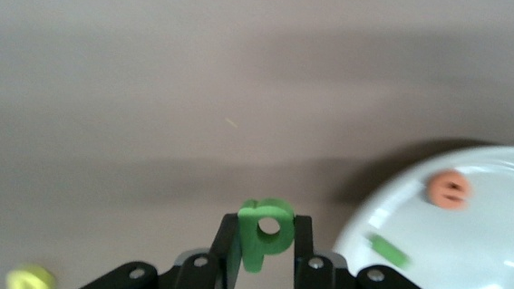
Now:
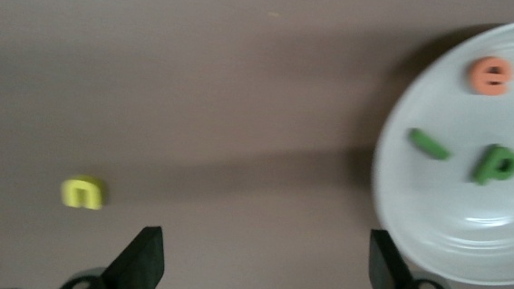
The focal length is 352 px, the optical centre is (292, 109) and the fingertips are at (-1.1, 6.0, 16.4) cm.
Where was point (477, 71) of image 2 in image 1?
[438, 185]
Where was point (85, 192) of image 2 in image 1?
[33, 287]
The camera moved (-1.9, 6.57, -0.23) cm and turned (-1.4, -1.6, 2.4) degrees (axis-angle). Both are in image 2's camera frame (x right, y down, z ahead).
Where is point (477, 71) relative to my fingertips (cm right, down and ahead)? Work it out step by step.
In image 1: (438, 185)
Lens distortion: small
Without the rotation = (438, 185) rotated by (1.4, 1.6, -2.4) degrees = (452, 170)
Disparity in y = 170 - 71 = 99 px
Pixels from centre = 170 - 109 = 61 px
Depth = (focal length * move down - pixels from centre * move ahead) / disparity = (352 * 6.57 - 61 * (-0.23)) / 99 = (2312.64 - (-14.03)) / 99 = 2326.67 / 99 = 23.5 cm
Right of the camera = (x - centre x) * depth / focal length = (477 - 292) * 23.5 / 352 = 12.4 cm
Down from the camera = (y - centre y) * depth / focal length = (71 - 109) * 23.5 / 352 = -2.5 cm
Offset = (right, down, depth) - fingertips = (12.4, -2.5, 23.5) - (-1.1, 6.0, 16.4) = (13.5, -8.5, 7.1) cm
Is that point where the fingertips would close? no
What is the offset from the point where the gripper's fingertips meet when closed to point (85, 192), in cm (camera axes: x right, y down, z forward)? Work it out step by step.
In image 1: (33, 287)
Lens distortion: small
Without the rotation = (33, 287) rotated by (1.4, 1.6, -2.4) degrees = (58, 283)
Disparity in y = 283 - 192 = 91 px
Pixels from centre = 283 - 109 = 174 px
Depth = (focal length * move down - pixels from centre * move ahead) / disparity = (352 * 6.57 - 174 * (-0.23)) / 91 = (2312.64 - (-40.02)) / 91 = 2352.66 / 91 = 25.9 cm
Right of the camera: about -15.5 cm
Down from the camera: about 6.2 cm
Offset = (right, down, depth) - fingertips = (-15.5, 6.2, 25.9) - (-1.1, 6.0, 16.4) = (-14.4, 0.2, 9.5) cm
Is that point where the fingertips would close? no
